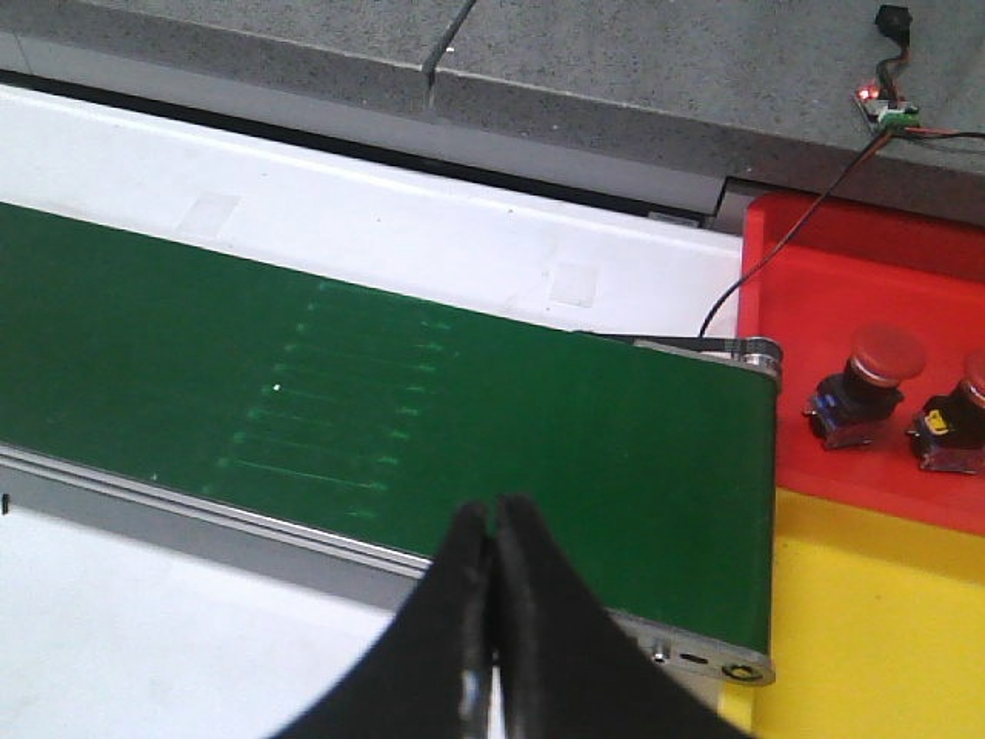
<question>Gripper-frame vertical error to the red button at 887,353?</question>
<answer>down by 7.0 centimeters</answer>
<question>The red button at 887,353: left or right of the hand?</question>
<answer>right</answer>
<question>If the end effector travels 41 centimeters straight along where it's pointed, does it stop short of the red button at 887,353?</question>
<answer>no</answer>
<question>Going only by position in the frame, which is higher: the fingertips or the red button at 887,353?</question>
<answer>the red button at 887,353</answer>
